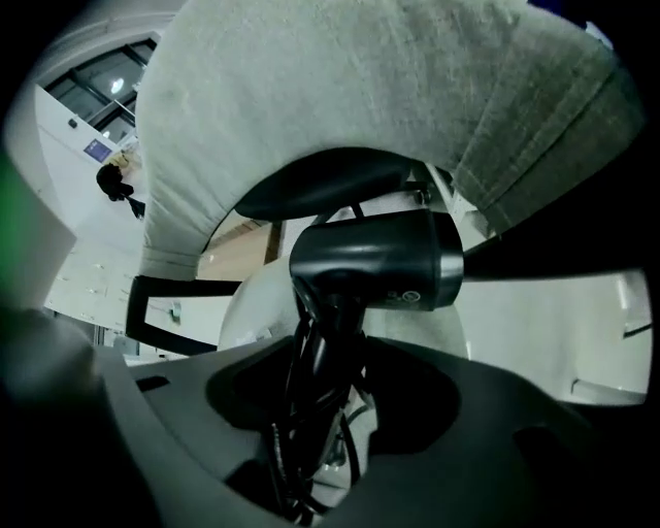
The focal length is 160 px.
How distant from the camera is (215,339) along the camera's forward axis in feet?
3.15

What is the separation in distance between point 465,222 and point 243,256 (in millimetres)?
1130

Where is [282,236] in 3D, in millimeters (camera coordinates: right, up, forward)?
(-290, 149, 916)

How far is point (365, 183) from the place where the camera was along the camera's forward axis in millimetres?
246

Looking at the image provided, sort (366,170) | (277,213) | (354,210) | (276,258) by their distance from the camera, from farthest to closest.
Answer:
(276,258)
(354,210)
(277,213)
(366,170)

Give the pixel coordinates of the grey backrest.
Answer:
(341,94)

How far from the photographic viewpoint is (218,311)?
40.36 inches

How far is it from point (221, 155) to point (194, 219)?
124mm

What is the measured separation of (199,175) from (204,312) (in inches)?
57.22

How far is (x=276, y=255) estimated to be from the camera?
86.9 cm

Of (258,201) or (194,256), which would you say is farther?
(258,201)

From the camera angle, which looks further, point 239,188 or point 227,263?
point 227,263

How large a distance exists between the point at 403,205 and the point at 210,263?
54.28 inches

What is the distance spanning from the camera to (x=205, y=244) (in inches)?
9.96

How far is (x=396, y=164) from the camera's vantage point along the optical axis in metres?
0.21

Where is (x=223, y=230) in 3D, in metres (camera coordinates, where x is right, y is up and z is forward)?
(-0.741, 0.213, 0.949)

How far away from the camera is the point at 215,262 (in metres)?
1.04

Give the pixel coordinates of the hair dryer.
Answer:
[375,263]

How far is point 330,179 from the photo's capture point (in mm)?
265
